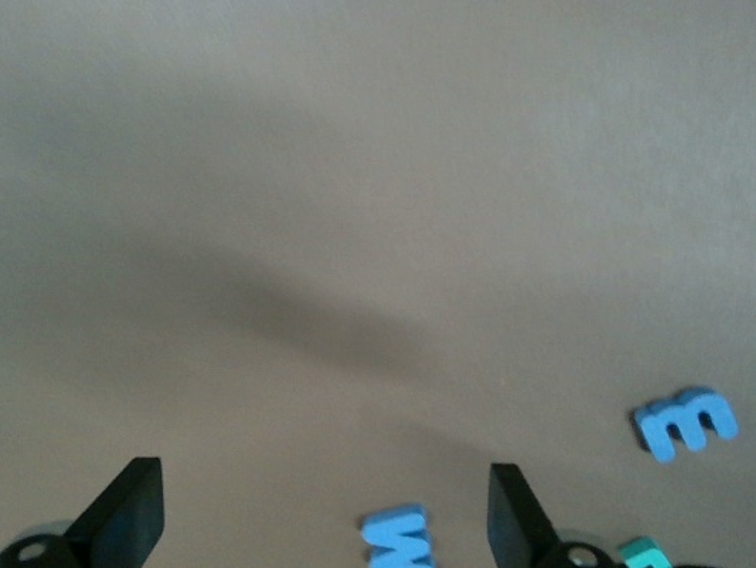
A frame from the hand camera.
In the tool frame, the blue letter near <396, 531> is offset from the fingertips by 0.027m to the right, 0.069m down and 0.098m forward.
